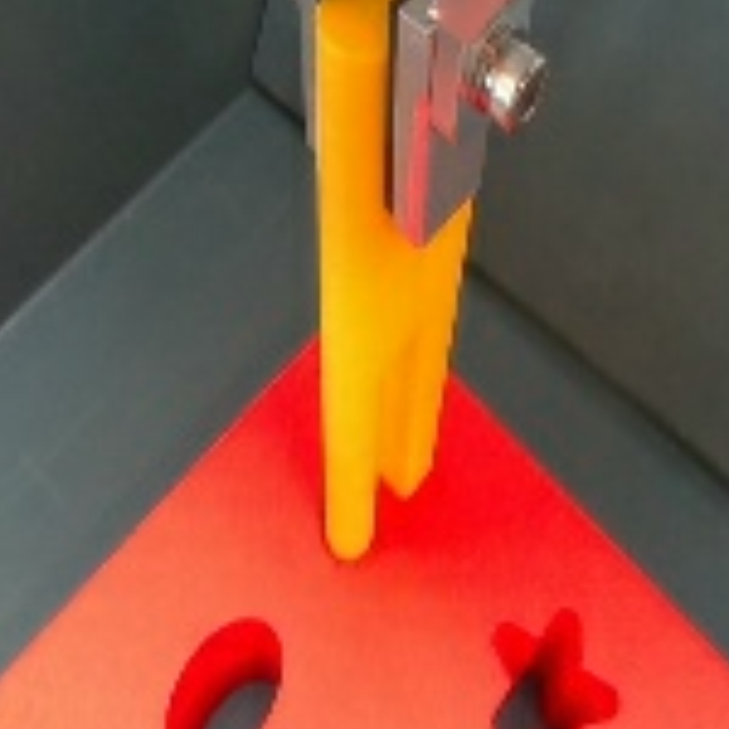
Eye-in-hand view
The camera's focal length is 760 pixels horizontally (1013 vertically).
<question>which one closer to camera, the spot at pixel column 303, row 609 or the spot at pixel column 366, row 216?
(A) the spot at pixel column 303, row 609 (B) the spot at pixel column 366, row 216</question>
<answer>B</answer>
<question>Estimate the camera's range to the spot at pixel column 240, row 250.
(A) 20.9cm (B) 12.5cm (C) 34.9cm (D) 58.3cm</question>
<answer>C</answer>
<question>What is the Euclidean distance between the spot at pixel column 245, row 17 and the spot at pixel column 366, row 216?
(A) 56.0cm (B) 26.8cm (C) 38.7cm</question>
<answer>B</answer>
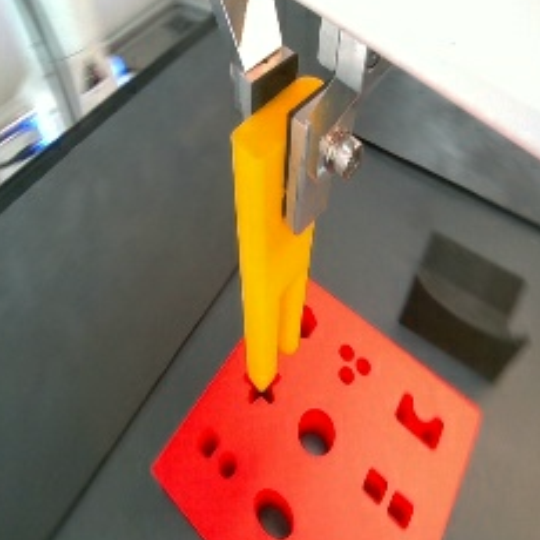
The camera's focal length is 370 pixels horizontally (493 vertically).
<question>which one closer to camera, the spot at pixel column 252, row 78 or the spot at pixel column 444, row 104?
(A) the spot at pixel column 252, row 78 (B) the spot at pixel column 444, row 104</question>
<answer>A</answer>
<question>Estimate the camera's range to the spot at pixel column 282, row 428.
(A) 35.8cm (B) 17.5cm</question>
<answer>A</answer>
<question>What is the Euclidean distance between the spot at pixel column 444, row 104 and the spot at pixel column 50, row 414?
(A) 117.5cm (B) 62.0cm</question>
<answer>B</answer>
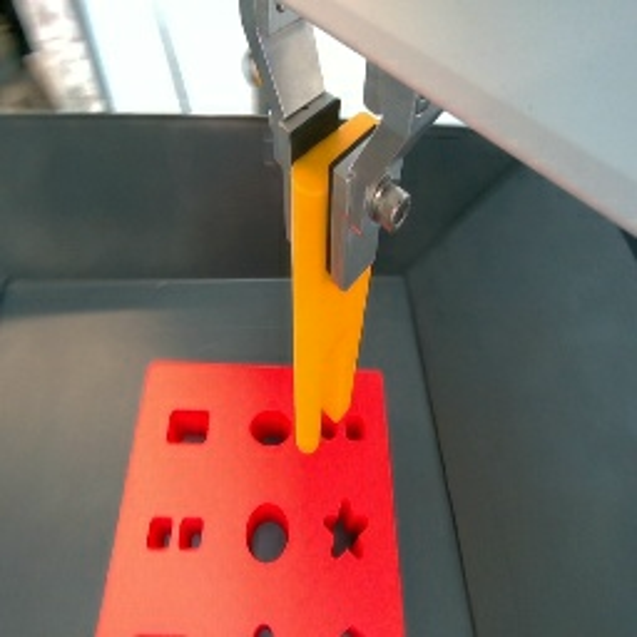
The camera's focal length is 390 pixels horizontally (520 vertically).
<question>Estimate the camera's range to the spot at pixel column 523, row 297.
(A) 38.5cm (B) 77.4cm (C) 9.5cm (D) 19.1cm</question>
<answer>A</answer>
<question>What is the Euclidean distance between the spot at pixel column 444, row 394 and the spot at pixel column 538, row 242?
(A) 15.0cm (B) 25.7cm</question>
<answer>A</answer>
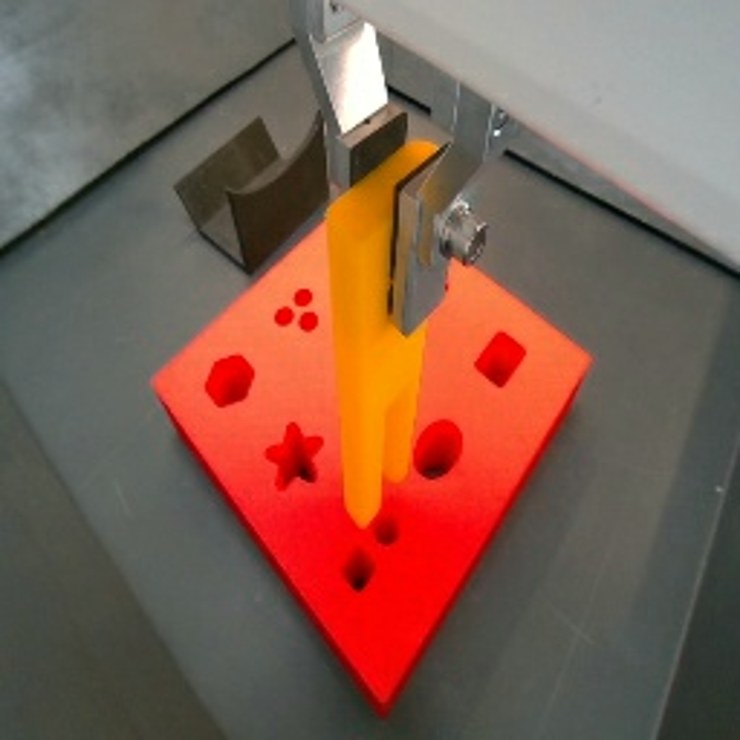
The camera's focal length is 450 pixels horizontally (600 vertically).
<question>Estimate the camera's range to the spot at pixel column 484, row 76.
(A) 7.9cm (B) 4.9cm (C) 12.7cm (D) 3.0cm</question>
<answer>A</answer>
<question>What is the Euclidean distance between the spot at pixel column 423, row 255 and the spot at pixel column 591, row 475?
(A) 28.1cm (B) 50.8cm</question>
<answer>A</answer>
